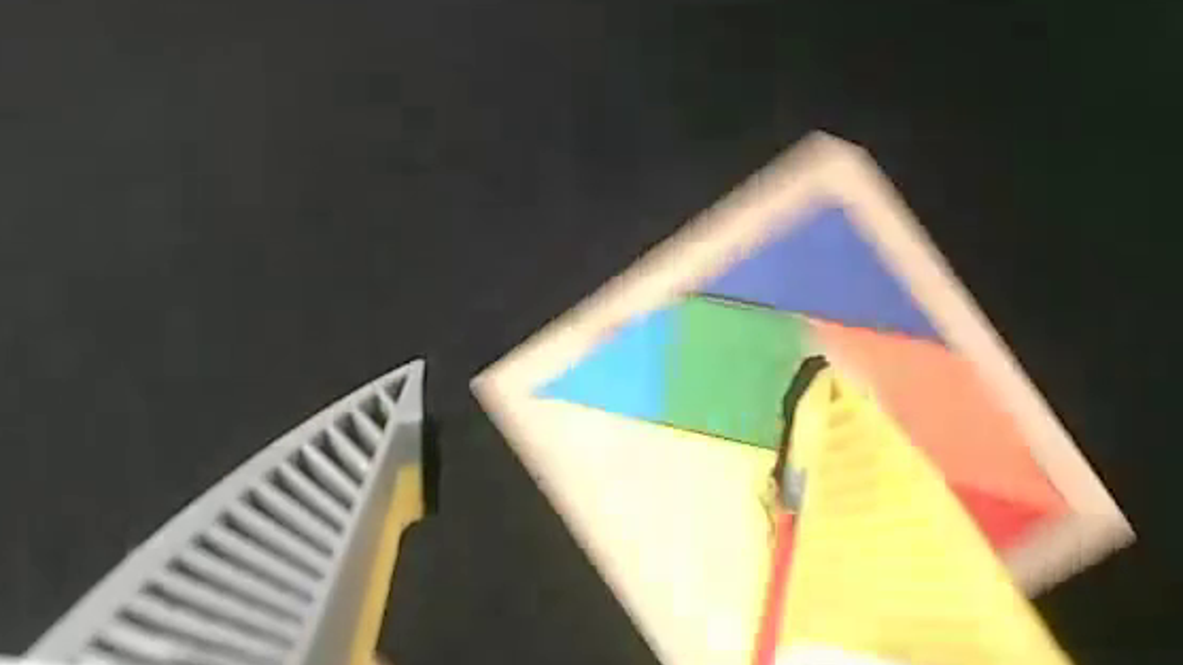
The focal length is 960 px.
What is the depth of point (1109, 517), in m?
0.254
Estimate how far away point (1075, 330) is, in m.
0.257
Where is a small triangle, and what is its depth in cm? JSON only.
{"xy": [619, 374], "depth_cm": 26.7}
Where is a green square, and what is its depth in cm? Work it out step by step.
Position in the image: (738, 353)
Edges: (719, 435), (748, 306)
Size in pixels = √((748 − 719)² + (435 − 306)²) = 132 px
Physical size ≈ 3.6 cm
Depth = focal length × physical size ÷ size in pixels = 960 × 3.6 ÷ 132 = 26.2 cm
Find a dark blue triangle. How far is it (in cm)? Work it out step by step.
Position in the image: (816, 268)
Edges: (820, 318), (844, 210)
Size in pixels = √((844 − 820)² + (318 − 210)²) = 111 px
Physical size ≈ 3.0 cm
Depth = focal length × physical size ÷ size in pixels = 960 × 3.0 ÷ 111 = 25.9 cm
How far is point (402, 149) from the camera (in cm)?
27.5
